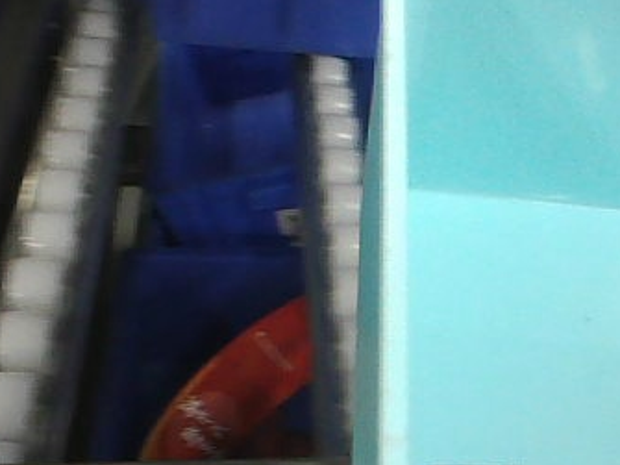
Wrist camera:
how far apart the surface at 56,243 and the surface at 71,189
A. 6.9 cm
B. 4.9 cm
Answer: B
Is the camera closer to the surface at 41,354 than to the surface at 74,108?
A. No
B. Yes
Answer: B
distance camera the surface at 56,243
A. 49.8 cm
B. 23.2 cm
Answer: A
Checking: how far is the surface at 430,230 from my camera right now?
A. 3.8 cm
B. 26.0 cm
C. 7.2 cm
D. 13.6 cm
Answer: B
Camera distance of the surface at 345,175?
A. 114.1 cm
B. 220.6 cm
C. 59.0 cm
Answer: C
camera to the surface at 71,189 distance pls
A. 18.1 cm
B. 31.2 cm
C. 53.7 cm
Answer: C
